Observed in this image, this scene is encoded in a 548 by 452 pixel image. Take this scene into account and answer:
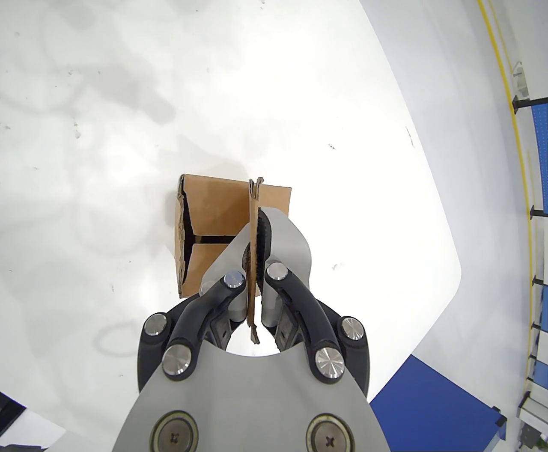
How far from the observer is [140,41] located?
0.175m

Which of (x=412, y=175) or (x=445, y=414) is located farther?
(x=445, y=414)

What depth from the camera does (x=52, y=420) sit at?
0.192 meters

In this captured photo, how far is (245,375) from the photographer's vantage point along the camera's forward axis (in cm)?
5.6

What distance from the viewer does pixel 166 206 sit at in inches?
8.00

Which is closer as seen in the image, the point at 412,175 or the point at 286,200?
the point at 286,200

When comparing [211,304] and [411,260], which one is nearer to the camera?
[211,304]

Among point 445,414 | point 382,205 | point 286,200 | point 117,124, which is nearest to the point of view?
point 286,200

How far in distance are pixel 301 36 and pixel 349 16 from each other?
8.5 cm

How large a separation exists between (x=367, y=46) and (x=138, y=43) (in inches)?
10.76

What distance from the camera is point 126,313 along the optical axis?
0.205 m

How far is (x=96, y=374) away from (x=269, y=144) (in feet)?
0.990

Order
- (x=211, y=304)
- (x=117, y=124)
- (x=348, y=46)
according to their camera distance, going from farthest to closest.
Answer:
(x=348, y=46) → (x=117, y=124) → (x=211, y=304)

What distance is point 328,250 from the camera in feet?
0.909

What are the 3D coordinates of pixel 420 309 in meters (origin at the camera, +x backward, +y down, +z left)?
(-0.370, 0.171, -0.309)

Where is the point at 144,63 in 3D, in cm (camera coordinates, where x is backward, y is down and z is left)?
(-17.9, -14.1, 10.4)

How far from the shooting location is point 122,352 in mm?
208

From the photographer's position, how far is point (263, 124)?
8.78 inches

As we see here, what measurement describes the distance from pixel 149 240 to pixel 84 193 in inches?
2.66

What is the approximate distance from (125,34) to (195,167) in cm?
12.8

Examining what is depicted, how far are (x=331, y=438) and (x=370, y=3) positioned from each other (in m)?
1.354

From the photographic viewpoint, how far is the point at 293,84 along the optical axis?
22.7 centimetres

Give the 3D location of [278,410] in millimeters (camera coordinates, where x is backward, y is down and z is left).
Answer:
(-49, 47, -5)
